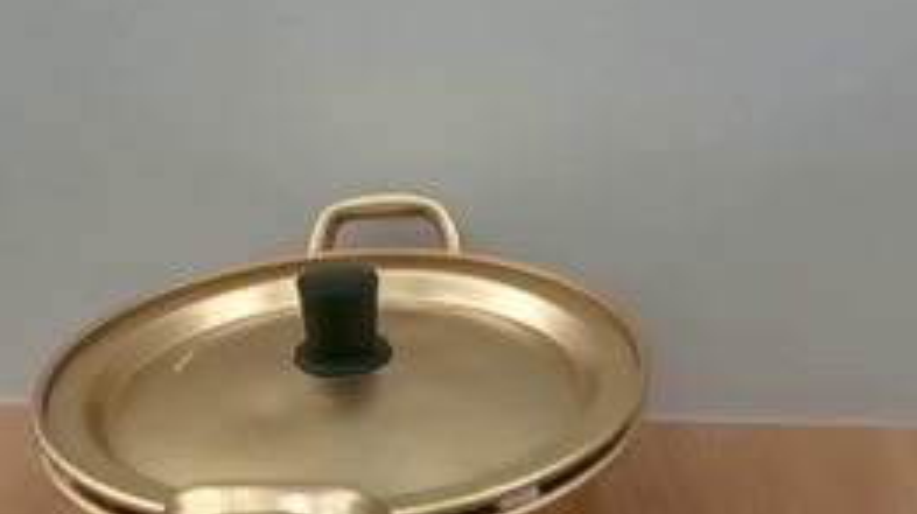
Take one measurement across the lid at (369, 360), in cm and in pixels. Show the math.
True span ≈ 16.4 cm
Endpoints: (57, 360), (642, 360)
Span in the image = 642 - 57 = 585 px
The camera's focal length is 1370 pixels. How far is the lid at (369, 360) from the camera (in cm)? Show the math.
Distance = focal length · true span / span in the image = 1370 · 16.4 / 585 = 38.4 cm
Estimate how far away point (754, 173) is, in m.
0.469
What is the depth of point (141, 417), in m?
0.358
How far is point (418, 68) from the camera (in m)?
0.462
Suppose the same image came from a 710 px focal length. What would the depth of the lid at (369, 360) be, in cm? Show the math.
Distance = focal length · true span / span in the image = 710 · 16.4 / 585 = 19.9 cm
